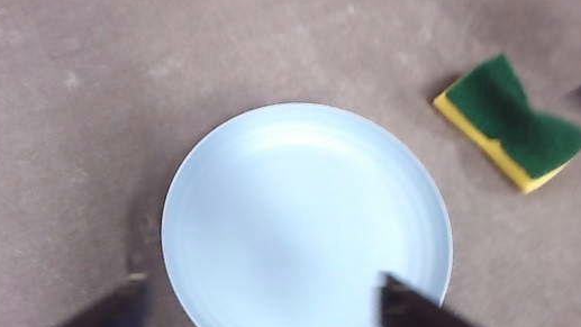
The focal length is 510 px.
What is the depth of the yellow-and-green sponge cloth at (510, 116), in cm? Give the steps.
Physical size: about 10.0 cm
Edges: (467, 75), (562, 167)
Size in the image = sqrt((562 - 467)^2 + (167 - 75)^2) = 132 px
Distance from the camera = focal length * physical size / size in the image = 510 * 10.0 / 132 = 38.6 cm
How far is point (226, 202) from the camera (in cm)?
38.0
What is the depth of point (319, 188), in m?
0.39
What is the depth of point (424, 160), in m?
0.41
